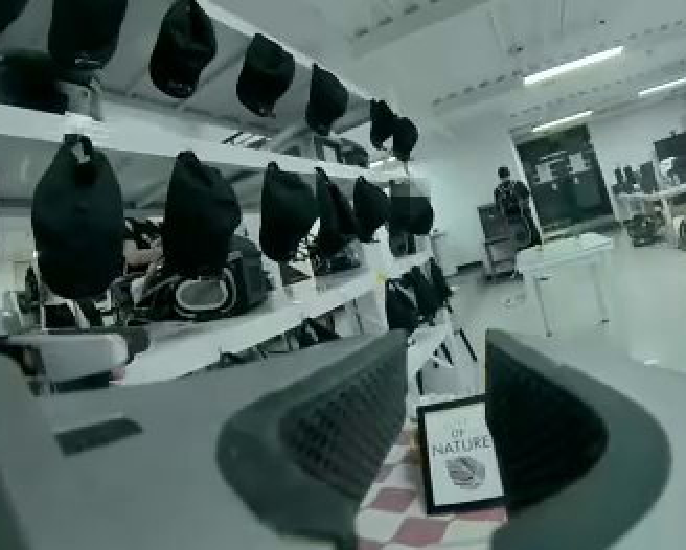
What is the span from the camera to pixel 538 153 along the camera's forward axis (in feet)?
12.109

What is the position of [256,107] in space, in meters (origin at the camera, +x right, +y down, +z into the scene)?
(-0.266, -0.447, 0.822)

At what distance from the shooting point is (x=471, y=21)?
2.017 meters

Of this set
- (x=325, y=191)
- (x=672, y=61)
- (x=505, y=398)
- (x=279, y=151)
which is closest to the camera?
(x=505, y=398)

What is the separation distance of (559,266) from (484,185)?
2736mm

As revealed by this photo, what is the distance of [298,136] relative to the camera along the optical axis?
46.13 inches

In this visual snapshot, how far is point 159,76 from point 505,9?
281.5 cm

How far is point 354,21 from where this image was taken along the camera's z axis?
79.10 inches

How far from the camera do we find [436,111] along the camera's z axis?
3705 mm

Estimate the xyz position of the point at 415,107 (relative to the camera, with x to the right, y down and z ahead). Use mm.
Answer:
(873, -2181, 3673)

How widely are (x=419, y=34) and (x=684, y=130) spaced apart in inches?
166.18

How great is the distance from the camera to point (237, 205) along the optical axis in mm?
658

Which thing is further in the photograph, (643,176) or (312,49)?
(643,176)

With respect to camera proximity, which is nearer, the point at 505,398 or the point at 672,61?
the point at 505,398

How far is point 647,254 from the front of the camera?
287.9cm

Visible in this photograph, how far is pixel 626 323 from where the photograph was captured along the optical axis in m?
1.841

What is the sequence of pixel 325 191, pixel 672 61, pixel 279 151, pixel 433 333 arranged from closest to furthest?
pixel 325 191
pixel 279 151
pixel 433 333
pixel 672 61

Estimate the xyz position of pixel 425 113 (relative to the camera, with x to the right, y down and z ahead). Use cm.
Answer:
(102.6, -211.5, 369.9)

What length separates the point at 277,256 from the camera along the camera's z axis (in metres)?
0.851

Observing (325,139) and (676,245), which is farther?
(676,245)

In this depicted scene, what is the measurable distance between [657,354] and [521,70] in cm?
356.9

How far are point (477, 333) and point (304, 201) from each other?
2.685 meters

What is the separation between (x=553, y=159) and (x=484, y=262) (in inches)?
72.27
